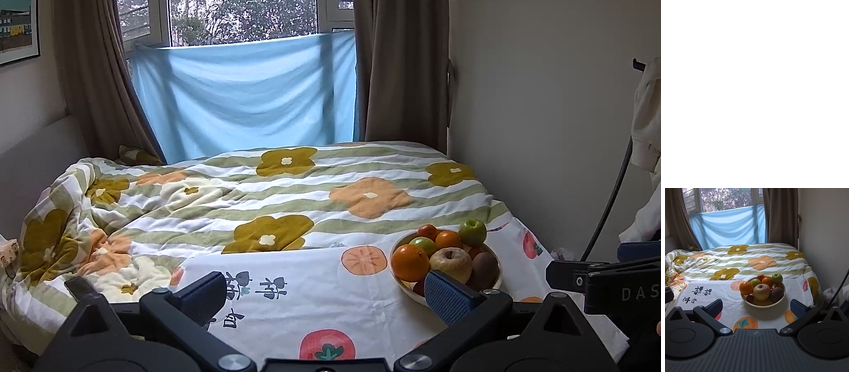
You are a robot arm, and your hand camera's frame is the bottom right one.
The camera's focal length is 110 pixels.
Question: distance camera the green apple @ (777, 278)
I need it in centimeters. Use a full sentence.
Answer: The estimated depth of the green apple @ (777, 278) from the camera is 46.7 centimeters.

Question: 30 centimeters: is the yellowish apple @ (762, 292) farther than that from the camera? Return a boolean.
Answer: True

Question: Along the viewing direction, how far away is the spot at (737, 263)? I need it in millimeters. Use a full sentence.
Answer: The estimated depth of the spot at (737, 263) from the camera is 1086 millimeters.

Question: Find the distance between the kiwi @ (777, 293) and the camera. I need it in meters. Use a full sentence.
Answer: The distance between the lens and the kiwi @ (777, 293) is 0.431 meters.

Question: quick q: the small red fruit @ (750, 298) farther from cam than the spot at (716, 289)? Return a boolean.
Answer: False

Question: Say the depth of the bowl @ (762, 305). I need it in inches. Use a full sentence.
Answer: The bowl @ (762, 305) sits 17.0 inches from the camera.

